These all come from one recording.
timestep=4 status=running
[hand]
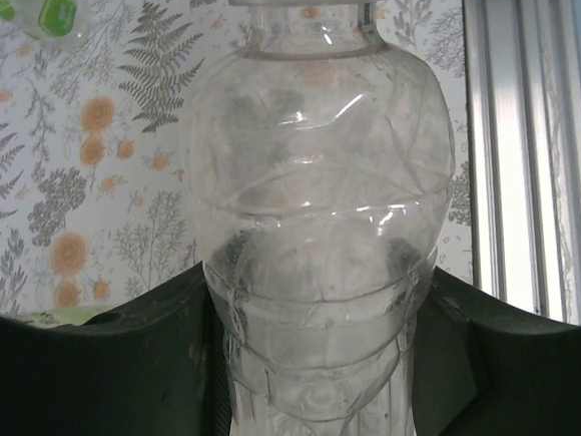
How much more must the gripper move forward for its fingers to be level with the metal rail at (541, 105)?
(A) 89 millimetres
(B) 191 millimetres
B

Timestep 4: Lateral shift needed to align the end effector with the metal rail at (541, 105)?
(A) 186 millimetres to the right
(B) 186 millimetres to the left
A

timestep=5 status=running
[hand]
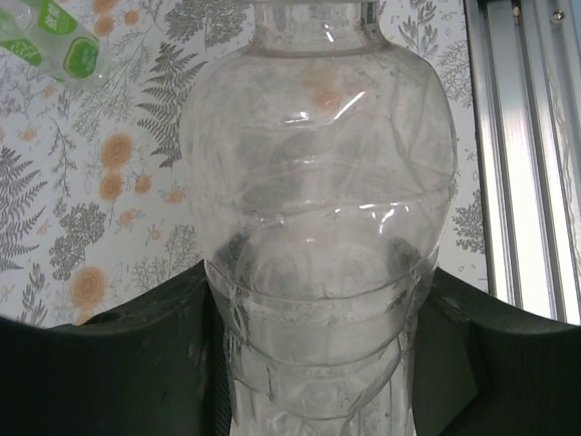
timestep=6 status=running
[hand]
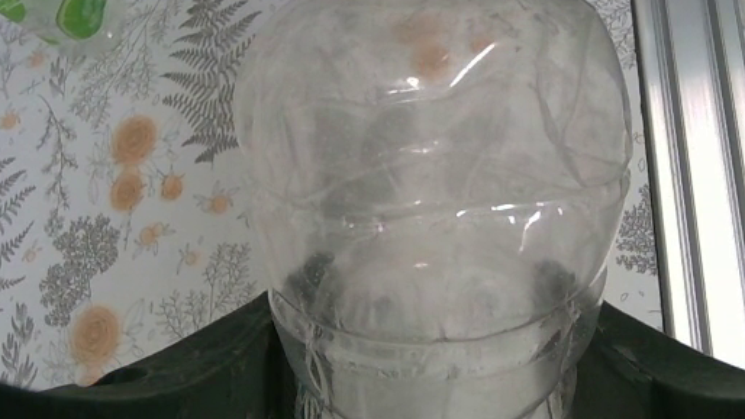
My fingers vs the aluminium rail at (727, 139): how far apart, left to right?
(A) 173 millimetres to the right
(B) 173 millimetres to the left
A

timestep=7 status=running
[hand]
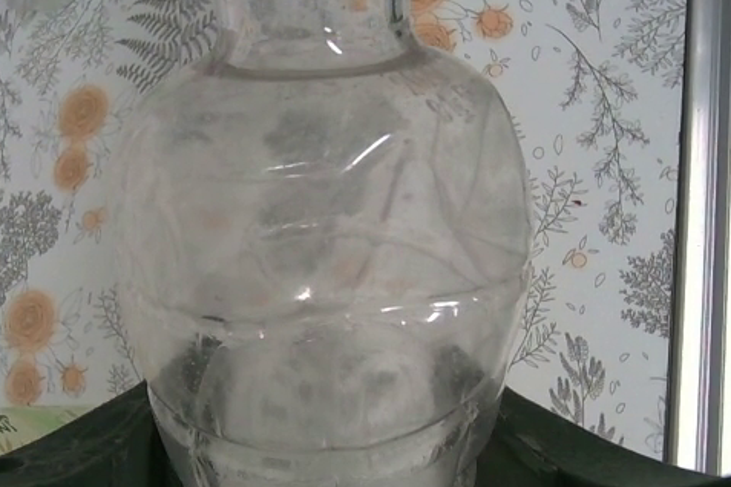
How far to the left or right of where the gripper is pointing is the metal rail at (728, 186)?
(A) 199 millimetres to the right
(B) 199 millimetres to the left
A

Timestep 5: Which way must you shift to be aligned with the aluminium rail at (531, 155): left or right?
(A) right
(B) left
A

